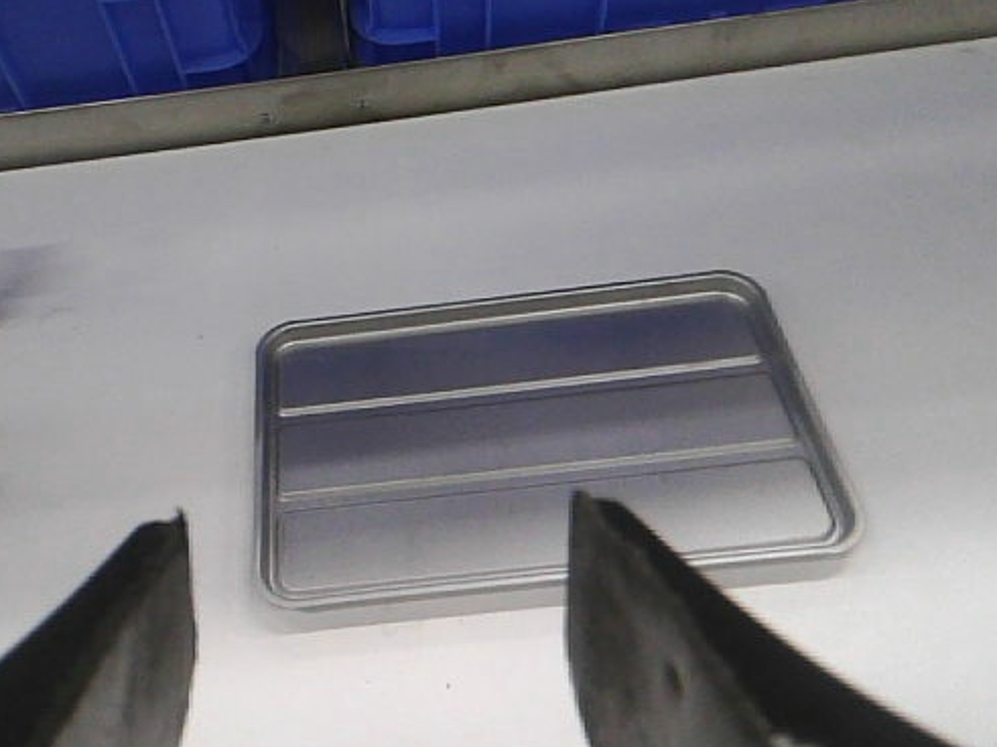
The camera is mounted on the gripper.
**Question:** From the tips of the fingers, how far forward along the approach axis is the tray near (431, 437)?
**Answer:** about 11.3 in

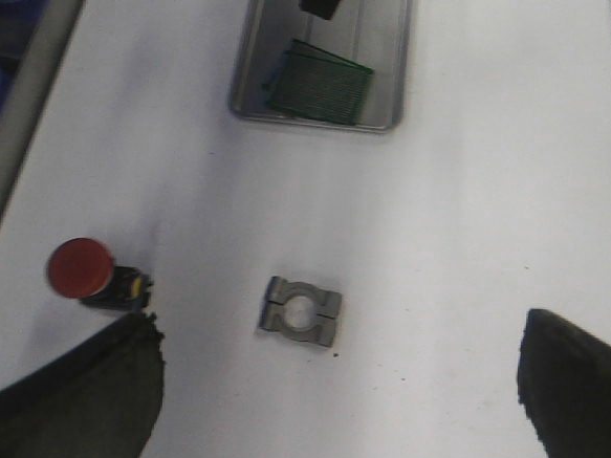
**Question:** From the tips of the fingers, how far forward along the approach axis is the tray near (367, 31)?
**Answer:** about 16.0 in

